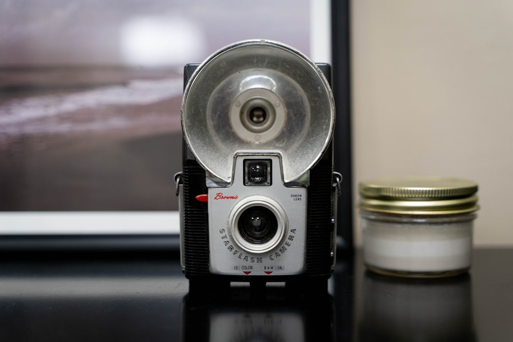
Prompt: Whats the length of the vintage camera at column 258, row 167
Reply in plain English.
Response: I'd say 13.3 cm.

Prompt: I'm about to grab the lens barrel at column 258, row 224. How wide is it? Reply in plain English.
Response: I'd put it at 3.2 cm.

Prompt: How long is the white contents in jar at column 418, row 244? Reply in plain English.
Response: Around 6.4 cm long.

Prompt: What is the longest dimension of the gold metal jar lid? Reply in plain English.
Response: Maybe 6.9 cm.

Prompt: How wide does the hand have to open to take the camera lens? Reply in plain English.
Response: That'd be about 2.1 cm.

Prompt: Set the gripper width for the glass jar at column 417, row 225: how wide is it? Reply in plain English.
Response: I'd say 6.5 cm.

